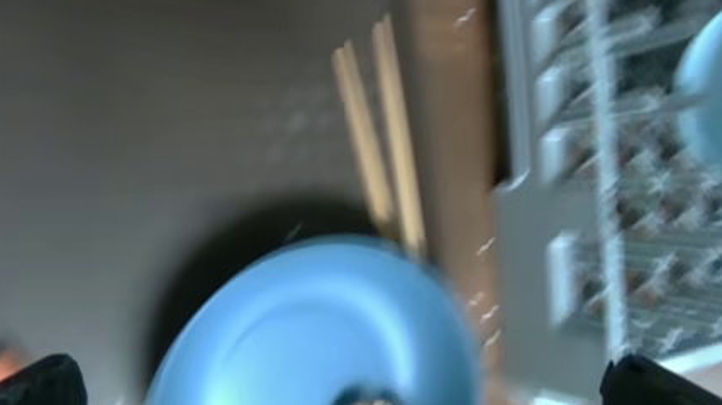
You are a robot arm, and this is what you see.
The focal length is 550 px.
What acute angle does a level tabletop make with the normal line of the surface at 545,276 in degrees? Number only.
4
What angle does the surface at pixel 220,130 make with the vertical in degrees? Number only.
89
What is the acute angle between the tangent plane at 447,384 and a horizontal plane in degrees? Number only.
54
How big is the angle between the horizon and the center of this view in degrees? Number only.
64
